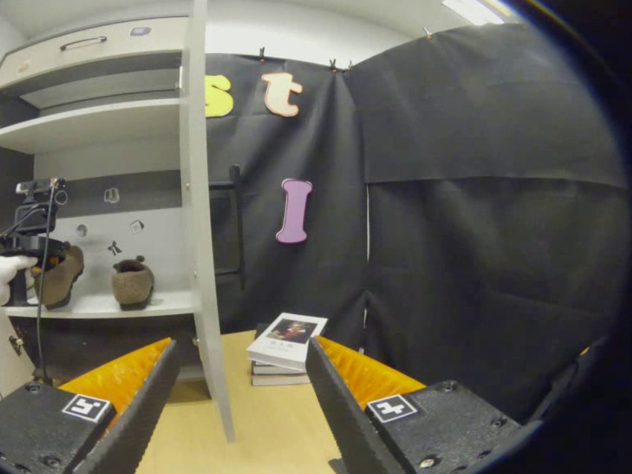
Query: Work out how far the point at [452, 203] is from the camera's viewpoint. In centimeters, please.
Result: 88.2
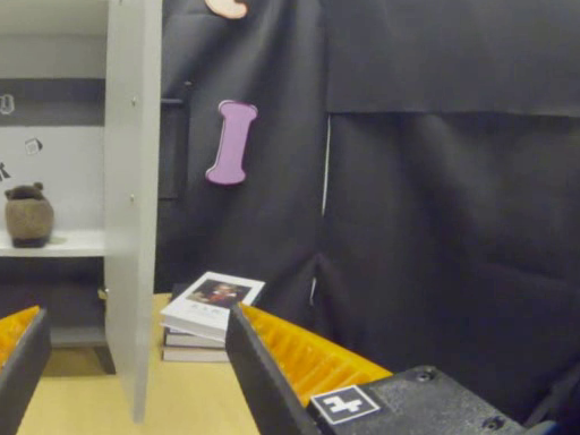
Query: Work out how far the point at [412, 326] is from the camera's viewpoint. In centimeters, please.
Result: 108.5
